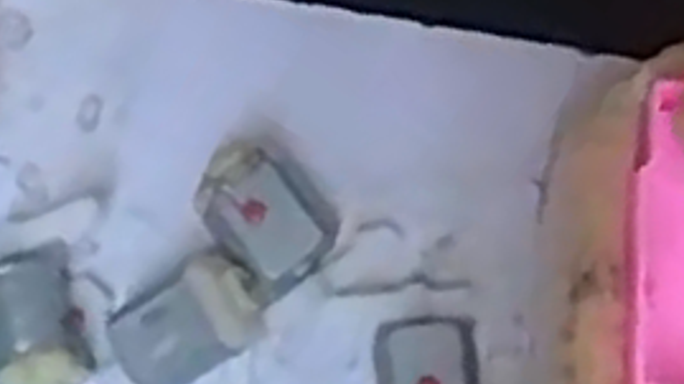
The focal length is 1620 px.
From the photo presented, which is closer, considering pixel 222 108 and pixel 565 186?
pixel 565 186

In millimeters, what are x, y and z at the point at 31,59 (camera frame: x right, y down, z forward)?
(-65, -28, 340)

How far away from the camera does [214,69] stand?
1.097 feet

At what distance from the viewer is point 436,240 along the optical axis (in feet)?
1.071

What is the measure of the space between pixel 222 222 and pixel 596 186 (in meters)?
0.073

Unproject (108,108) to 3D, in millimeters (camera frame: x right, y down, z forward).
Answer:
(-48, -17, 335)

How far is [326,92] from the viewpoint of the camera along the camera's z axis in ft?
1.092

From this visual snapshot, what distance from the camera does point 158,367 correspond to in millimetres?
309

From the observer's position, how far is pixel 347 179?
329 millimetres

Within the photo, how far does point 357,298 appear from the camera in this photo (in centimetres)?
31.7

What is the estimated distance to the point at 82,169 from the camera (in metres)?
0.332

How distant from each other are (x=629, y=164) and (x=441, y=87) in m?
0.056

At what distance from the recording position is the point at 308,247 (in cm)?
31.3

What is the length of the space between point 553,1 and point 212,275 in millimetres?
161

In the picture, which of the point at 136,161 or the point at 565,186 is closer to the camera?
the point at 565,186

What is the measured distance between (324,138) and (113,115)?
1.73 inches

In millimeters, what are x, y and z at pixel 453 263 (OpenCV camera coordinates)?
(22, 14, 325)

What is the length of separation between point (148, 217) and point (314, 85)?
1.70 inches

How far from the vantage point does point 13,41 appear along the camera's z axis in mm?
341

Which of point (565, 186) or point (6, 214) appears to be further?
point (6, 214)

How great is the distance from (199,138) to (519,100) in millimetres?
66
